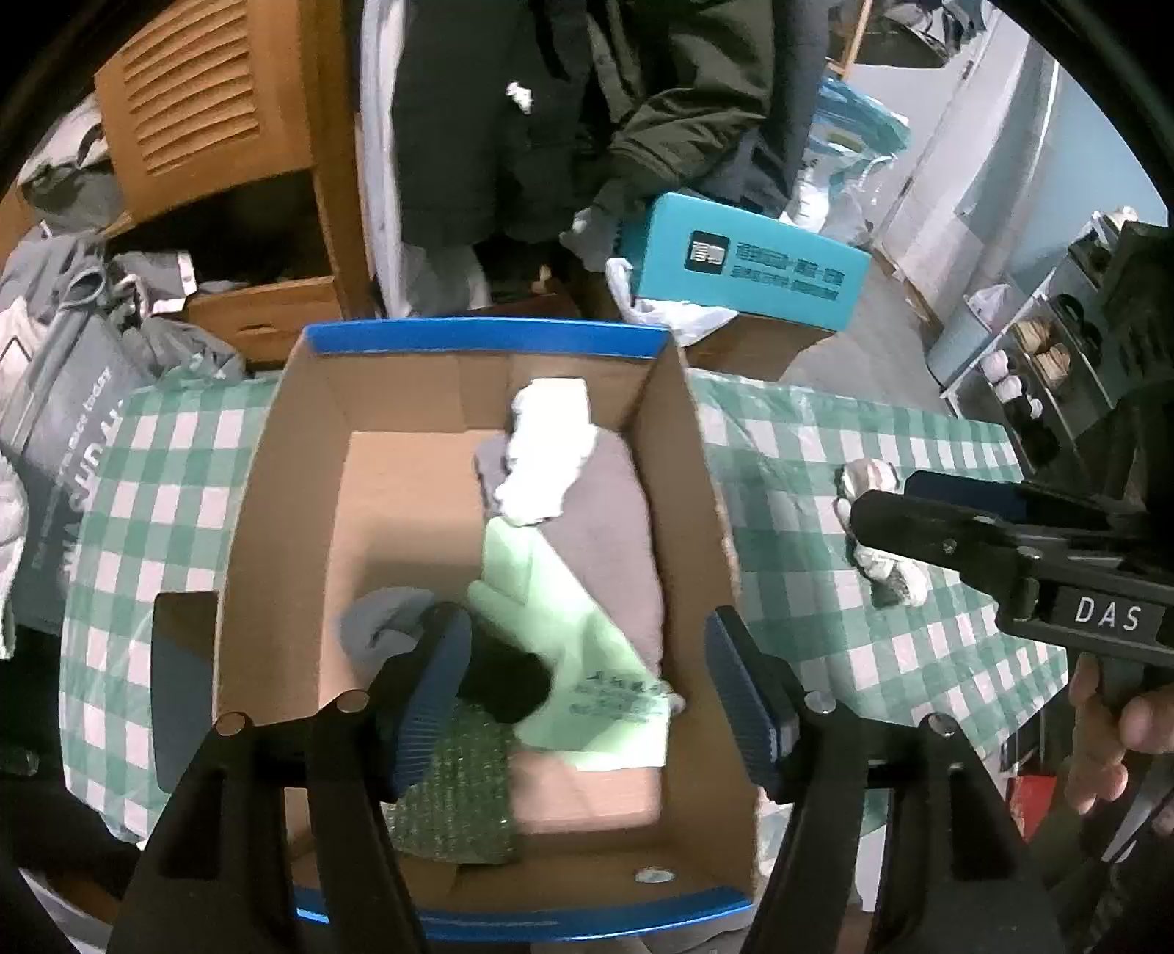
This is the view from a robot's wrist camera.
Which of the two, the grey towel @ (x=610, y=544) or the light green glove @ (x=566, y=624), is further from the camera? the grey towel
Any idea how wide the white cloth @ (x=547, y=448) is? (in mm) 50mm
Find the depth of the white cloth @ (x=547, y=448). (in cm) 25.9cm
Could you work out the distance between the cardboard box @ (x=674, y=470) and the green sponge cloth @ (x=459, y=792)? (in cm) 22.0cm
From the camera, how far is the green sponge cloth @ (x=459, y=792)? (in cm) 20.4cm
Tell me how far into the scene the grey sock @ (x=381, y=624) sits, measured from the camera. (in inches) 8.6in
